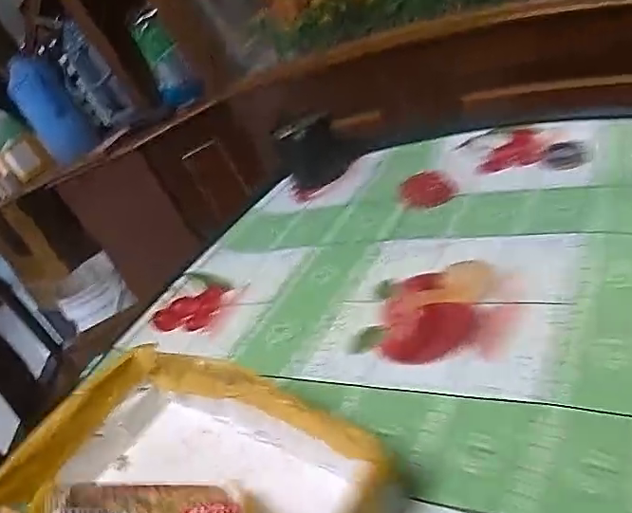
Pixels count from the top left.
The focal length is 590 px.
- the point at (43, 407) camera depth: 98.6 cm.
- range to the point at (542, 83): 103.1 cm.
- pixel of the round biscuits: Can't see any round biscuits.
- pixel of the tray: (274, 395)
